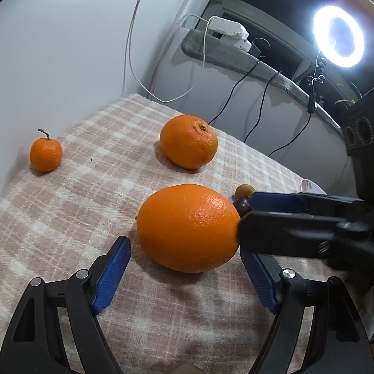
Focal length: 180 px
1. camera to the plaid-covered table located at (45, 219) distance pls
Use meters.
about 0.107 m
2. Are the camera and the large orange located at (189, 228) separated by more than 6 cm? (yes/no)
yes
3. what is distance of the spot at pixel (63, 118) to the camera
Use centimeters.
about 16.7 cm
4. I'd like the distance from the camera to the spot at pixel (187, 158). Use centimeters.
about 20.0 cm
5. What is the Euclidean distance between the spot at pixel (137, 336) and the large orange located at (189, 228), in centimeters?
about 8.2 cm
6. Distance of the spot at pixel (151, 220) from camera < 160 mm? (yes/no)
yes
